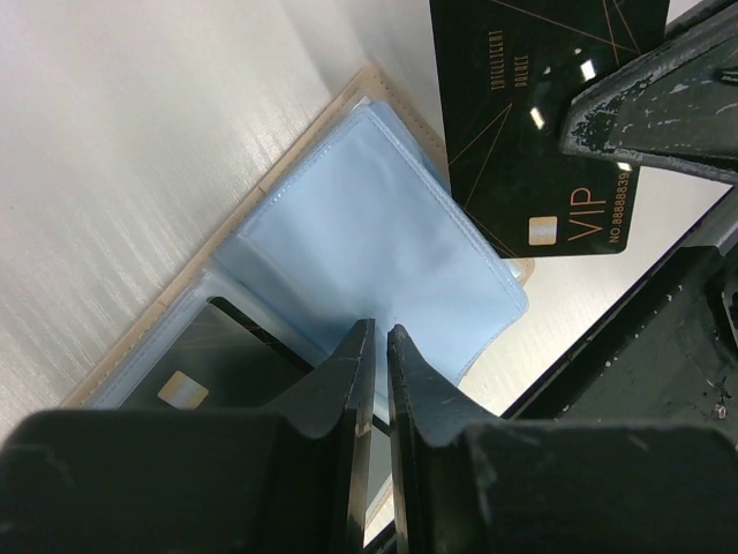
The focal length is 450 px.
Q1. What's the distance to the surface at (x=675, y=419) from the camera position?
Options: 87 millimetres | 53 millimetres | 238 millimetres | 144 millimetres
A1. 238 millimetres

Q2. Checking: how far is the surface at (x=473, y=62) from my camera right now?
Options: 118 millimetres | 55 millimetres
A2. 118 millimetres

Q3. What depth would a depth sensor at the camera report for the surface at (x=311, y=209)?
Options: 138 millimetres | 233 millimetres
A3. 138 millimetres

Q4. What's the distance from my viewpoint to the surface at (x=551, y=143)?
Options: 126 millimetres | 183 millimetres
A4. 126 millimetres

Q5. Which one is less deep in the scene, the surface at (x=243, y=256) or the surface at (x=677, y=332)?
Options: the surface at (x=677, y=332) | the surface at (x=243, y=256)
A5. the surface at (x=243, y=256)

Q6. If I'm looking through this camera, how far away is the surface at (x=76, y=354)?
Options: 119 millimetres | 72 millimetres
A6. 119 millimetres

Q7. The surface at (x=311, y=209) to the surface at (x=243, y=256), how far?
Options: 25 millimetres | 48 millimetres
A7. 25 millimetres

